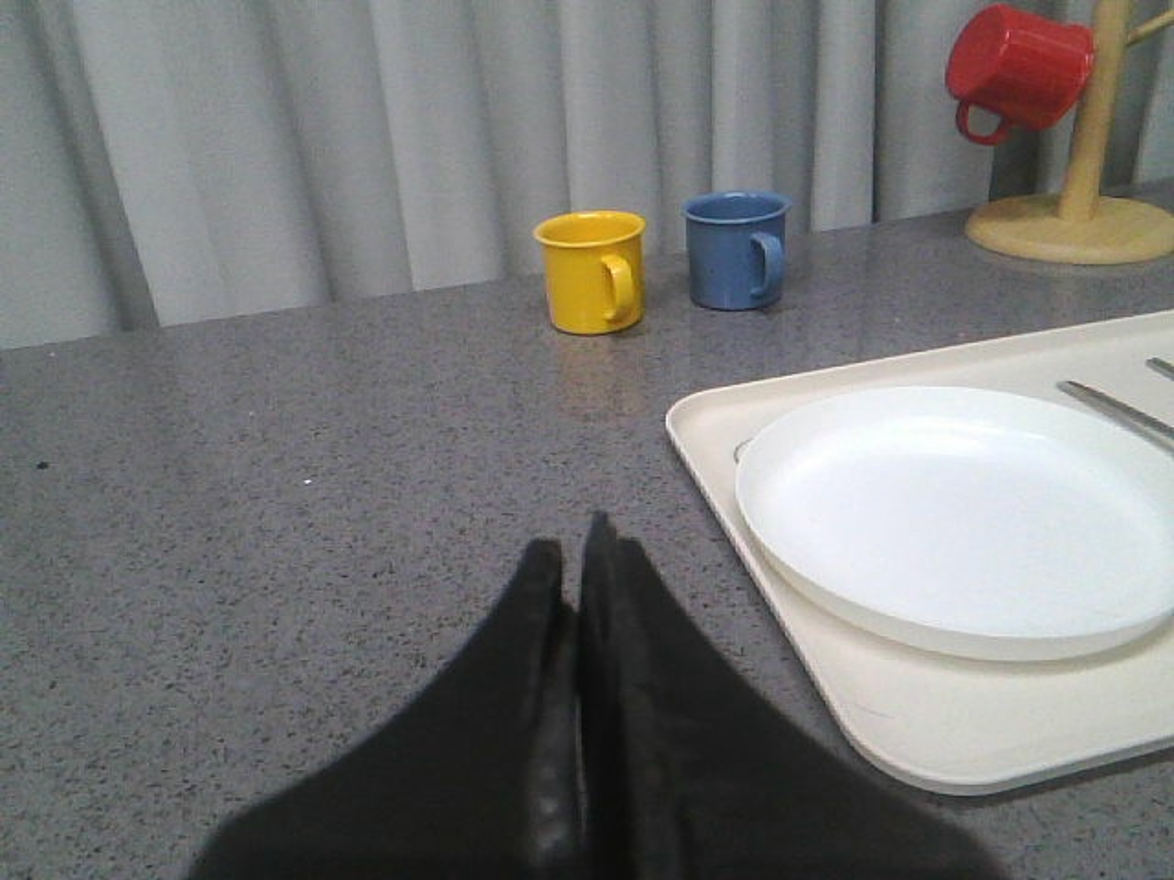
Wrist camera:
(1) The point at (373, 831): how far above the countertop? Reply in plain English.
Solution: The point at (373, 831) is 7.5 inches above the countertop.
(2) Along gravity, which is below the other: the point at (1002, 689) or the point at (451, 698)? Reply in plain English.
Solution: Of the point at (1002, 689) and the point at (451, 698), the point at (1002, 689) is lower.
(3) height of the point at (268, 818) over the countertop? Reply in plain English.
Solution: The point at (268, 818) is 7.6 inches above the countertop.
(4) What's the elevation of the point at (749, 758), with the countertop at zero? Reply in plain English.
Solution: Measured up from the countertop, the point at (749, 758) is at 7.3 inches.
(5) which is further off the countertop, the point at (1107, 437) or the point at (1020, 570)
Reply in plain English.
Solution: Of the point at (1107, 437) and the point at (1020, 570), the point at (1107, 437) is higher.
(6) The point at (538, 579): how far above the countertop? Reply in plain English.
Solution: Measured up from the countertop, the point at (538, 579) is at 6.8 inches.
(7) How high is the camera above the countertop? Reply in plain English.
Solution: The camera is 9.5 inches above the countertop.
